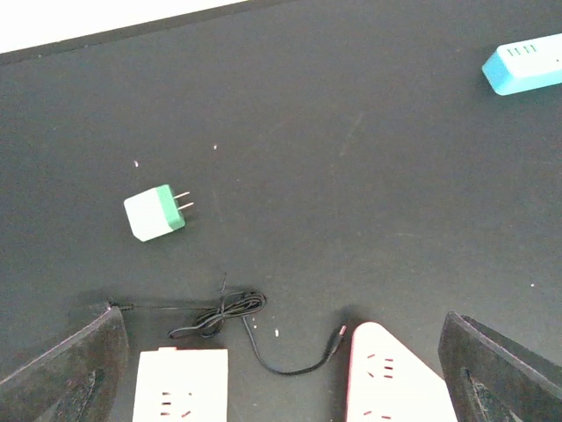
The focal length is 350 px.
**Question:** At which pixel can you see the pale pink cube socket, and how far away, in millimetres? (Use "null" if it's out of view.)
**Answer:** (180, 384), 243 mm

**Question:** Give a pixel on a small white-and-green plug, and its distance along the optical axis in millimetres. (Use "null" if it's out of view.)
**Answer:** (156, 212), 320 mm

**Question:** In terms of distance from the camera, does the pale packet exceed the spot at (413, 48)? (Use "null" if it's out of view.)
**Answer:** null

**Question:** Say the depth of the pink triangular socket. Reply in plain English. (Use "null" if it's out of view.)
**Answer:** About 270 mm from the camera.

